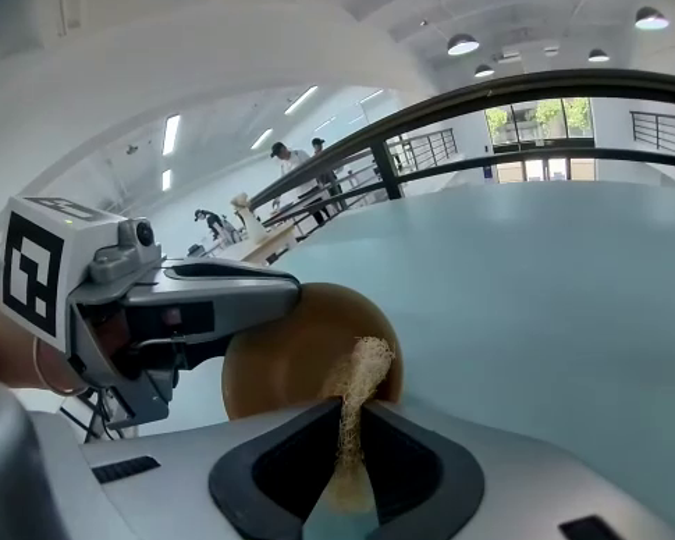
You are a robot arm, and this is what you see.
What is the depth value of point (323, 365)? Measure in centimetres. That's 13.4 centimetres.
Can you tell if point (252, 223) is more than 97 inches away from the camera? no
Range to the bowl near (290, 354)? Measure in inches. About 5.7 inches from the camera.
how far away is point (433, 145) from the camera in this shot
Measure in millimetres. Somewhere near 4589 millimetres.
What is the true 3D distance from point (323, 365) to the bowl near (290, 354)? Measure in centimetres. About 2.7 centimetres.
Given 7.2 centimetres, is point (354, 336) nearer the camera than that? no
